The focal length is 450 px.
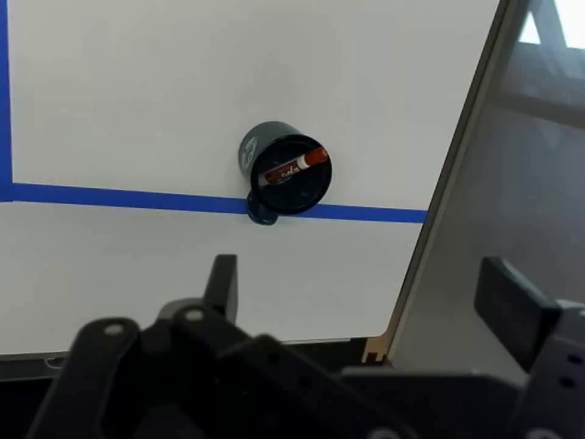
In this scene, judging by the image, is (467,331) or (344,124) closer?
(344,124)

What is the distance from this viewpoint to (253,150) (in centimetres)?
53.9

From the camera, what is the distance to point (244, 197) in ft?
2.078

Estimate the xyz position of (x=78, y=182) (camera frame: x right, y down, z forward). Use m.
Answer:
(-0.269, -0.047, 0.549)

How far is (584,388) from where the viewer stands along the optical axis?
8.6 centimetres

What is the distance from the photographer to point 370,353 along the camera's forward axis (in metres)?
0.883

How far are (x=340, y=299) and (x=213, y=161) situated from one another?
34.1 centimetres

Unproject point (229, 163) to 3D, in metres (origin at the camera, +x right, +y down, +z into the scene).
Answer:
(-0.086, -0.076, 0.604)

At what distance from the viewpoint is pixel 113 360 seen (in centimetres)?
9.5

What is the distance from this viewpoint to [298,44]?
56.5cm

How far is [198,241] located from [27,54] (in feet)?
1.015

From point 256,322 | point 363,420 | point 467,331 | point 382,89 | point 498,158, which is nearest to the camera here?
point 363,420

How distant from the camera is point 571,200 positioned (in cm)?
121.0

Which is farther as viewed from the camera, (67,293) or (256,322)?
(256,322)

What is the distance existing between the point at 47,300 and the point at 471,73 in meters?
0.686

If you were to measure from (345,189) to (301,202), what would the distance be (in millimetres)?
142

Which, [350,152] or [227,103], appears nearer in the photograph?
[227,103]

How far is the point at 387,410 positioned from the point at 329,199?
0.606 meters

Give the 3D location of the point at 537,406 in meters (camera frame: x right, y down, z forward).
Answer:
(0.041, 0.032, 0.078)

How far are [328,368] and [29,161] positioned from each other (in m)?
0.612

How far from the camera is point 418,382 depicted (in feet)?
0.311

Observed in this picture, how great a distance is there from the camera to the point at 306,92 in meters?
0.596

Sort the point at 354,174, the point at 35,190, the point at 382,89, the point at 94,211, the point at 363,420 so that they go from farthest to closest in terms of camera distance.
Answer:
the point at 354,174 → the point at 382,89 → the point at 94,211 → the point at 35,190 → the point at 363,420
